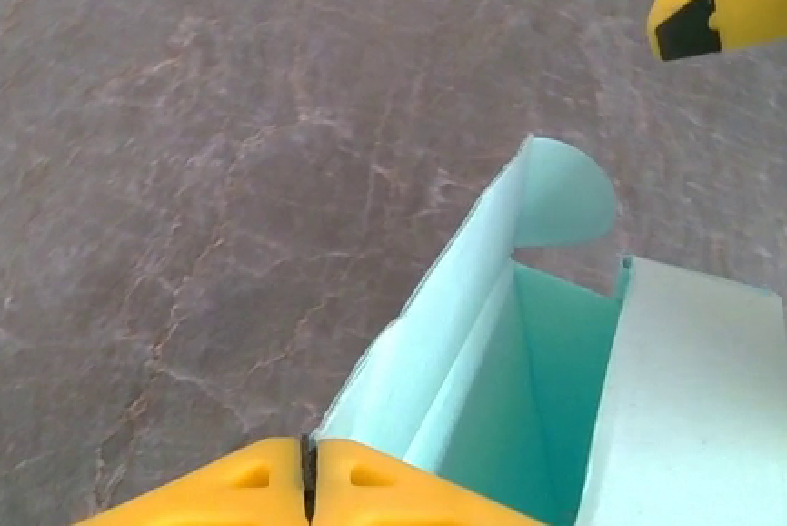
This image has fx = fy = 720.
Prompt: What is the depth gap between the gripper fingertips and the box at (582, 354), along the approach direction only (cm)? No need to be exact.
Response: 10 centimeters

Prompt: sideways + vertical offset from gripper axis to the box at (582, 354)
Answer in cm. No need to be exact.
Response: 8 centimeters to the right; 6 centimeters down

